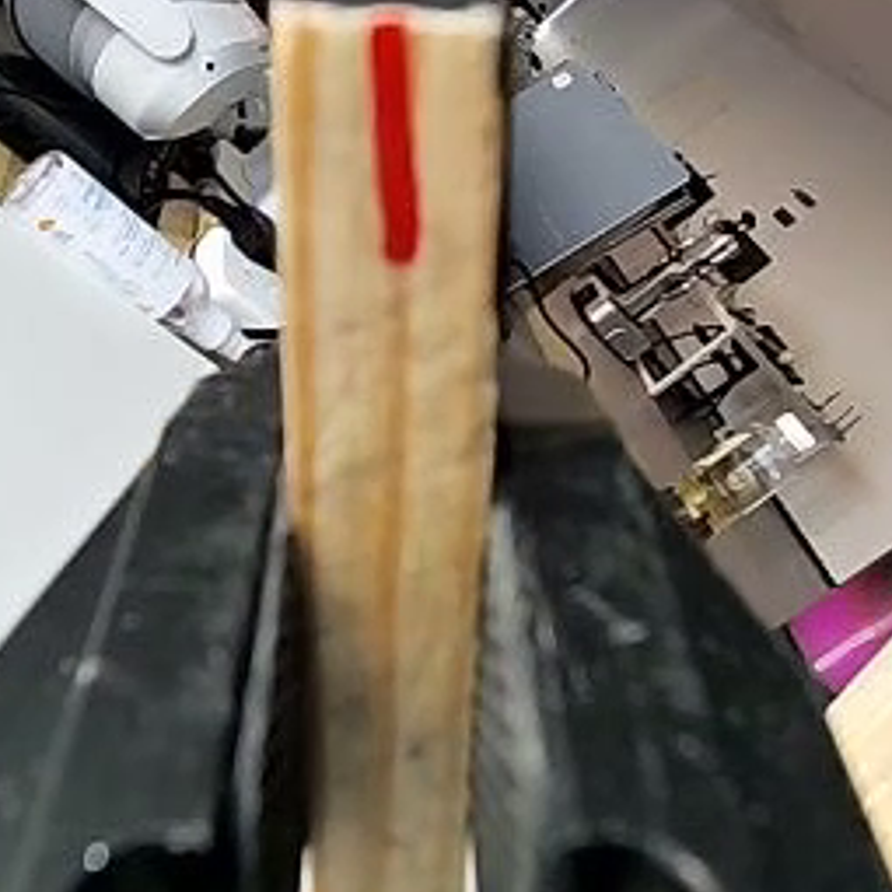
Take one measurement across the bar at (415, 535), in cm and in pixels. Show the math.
Actual size ≈ 1.3 cm
Edge pixels: (293, 539), (489, 534)
Apparent size = sqrt((489 - 293)^2 + (539 - 534)^2) = 196 px
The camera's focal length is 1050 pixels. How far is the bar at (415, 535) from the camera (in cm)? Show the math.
Depth = focal length * actual size / apparent size = 1050 * 1.3 / 196 = 7.0 cm
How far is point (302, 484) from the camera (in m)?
0.068
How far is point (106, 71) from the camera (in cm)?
52.4
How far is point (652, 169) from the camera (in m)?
0.945
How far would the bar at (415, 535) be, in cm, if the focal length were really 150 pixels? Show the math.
Depth = focal length * actual size / apparent size = 150 * 1.3 / 196 = 1.0 cm
